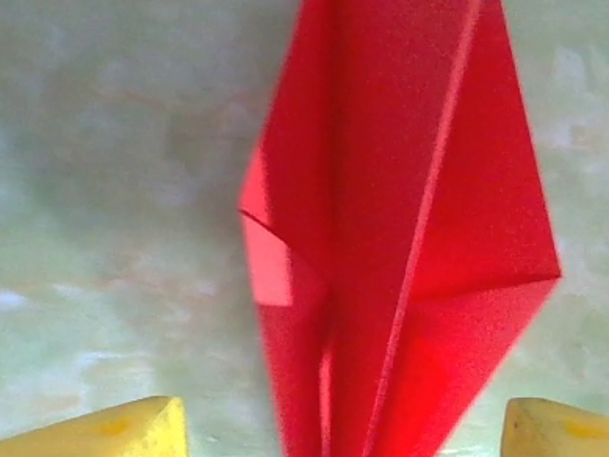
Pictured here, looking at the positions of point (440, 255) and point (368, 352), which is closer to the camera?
point (368, 352)

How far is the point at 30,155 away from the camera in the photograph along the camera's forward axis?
19.1 centimetres

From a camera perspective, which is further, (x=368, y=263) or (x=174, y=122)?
(x=174, y=122)

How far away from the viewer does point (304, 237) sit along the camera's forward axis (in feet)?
0.608

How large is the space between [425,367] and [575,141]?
0.103 metres

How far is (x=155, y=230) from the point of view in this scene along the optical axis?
198 mm

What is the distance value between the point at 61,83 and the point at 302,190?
0.083 m

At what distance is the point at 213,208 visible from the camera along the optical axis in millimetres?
201

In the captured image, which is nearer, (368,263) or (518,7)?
(368,263)

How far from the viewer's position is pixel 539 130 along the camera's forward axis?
0.221 m

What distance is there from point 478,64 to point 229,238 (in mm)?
102

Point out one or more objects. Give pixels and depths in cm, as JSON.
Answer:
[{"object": "paper plane", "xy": [401, 249], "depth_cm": 16.6}]

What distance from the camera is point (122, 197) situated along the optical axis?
196mm

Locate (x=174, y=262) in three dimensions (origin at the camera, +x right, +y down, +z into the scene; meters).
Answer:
(-0.041, 0.011, 0.199)

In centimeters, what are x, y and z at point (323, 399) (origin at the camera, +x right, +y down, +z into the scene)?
(0.6, 5.2, 19.0)

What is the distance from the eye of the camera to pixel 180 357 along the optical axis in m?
0.200

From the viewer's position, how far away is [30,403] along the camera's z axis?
192mm

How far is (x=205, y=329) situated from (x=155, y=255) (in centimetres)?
2.8
